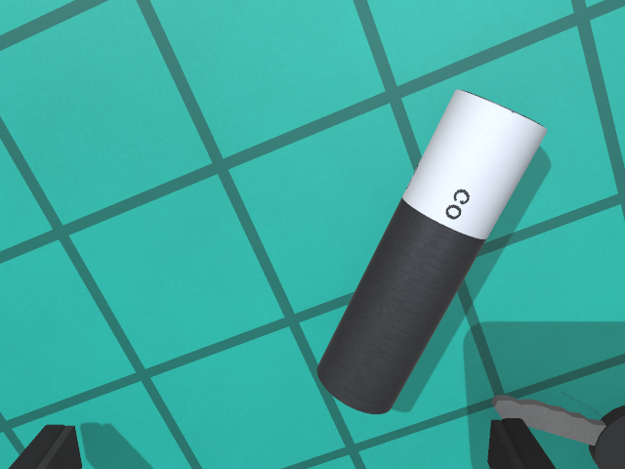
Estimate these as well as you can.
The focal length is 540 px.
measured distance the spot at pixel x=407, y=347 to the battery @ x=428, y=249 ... 2.0 cm
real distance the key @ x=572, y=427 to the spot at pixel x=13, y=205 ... 13.7 cm
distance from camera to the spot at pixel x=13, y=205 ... 11.7 cm
